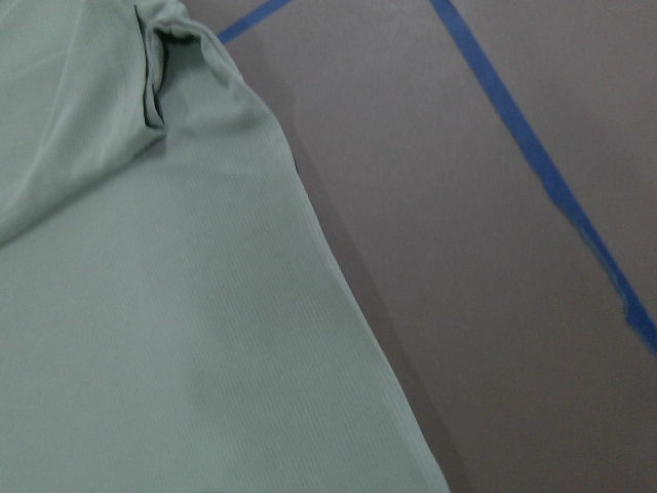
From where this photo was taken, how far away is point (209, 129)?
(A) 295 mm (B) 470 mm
(A)
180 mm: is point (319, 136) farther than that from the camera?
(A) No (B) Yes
(B)
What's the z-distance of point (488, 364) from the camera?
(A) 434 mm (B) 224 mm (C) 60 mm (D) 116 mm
(B)
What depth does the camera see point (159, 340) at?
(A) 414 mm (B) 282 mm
(B)
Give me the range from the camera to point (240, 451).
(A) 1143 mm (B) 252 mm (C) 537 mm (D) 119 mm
(B)
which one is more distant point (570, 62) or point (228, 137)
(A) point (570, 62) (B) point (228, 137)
(B)
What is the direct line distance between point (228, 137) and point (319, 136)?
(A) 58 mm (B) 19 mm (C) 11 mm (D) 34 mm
(A)
